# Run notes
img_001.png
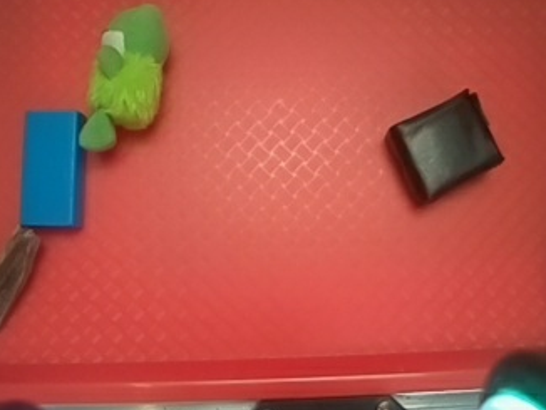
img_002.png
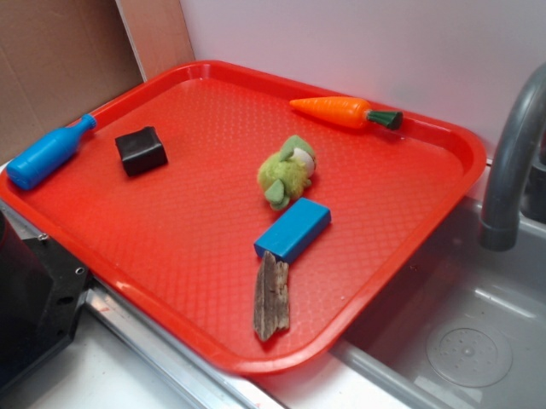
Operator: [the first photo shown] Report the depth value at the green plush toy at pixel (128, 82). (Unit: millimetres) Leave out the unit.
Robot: 265
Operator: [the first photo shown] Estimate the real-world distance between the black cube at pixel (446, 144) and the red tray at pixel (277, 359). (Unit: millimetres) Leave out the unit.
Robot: 143
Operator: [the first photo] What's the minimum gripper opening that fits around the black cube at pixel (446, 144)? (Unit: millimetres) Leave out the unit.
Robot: 51
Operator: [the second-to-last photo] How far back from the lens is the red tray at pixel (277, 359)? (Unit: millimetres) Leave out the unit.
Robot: 294
